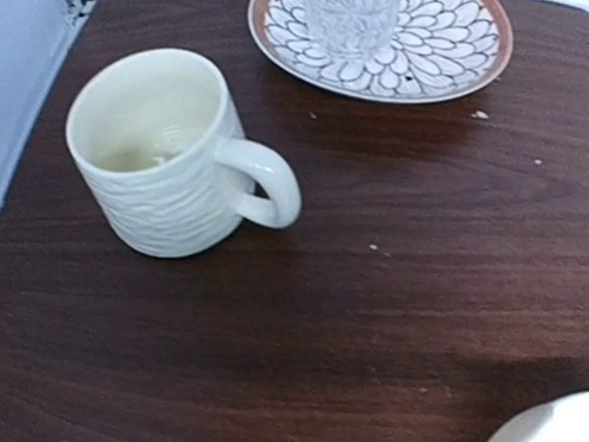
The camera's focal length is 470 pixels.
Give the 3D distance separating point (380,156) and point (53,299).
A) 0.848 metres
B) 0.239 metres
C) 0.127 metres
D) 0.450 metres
B
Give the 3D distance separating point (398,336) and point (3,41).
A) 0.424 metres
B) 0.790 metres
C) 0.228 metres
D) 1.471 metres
A
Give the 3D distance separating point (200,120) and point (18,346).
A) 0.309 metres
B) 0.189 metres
B
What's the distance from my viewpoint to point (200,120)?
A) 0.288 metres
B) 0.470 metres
A
